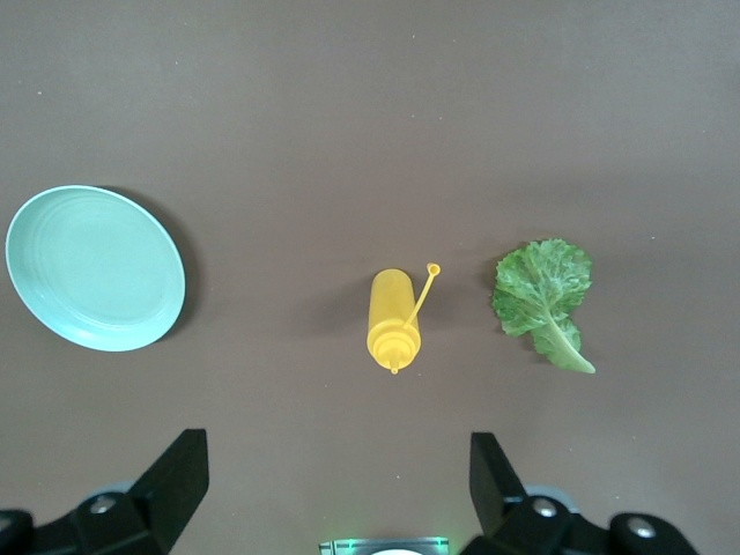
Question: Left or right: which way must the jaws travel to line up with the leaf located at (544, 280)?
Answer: right

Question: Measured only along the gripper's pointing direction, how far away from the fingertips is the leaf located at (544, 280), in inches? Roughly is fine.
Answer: 13 inches

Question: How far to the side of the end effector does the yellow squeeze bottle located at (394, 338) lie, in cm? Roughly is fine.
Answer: 3 centimeters to the right

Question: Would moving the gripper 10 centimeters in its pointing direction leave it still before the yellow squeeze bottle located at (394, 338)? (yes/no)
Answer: yes

